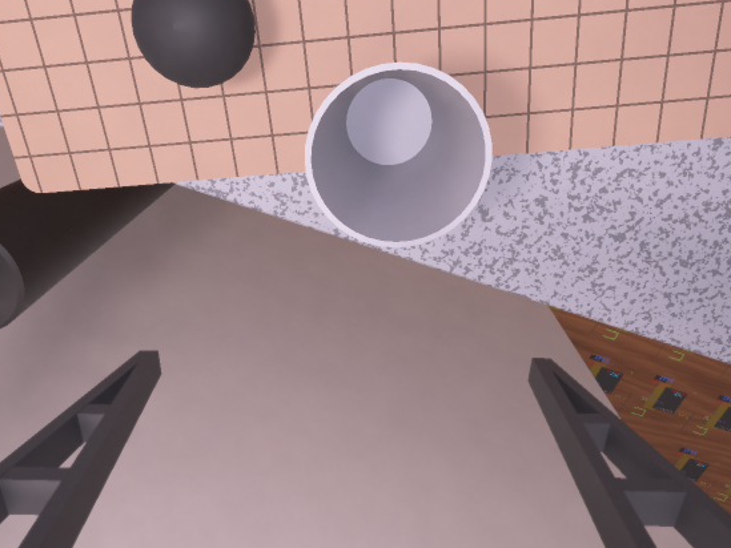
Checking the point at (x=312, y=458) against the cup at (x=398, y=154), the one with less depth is the cup at (x=398, y=154).
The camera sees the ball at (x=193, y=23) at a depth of 272 mm.
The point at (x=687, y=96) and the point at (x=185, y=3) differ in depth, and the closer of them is the point at (x=185, y=3).
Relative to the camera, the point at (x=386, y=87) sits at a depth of 344 mm.
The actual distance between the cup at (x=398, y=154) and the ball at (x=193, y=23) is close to 149 mm.
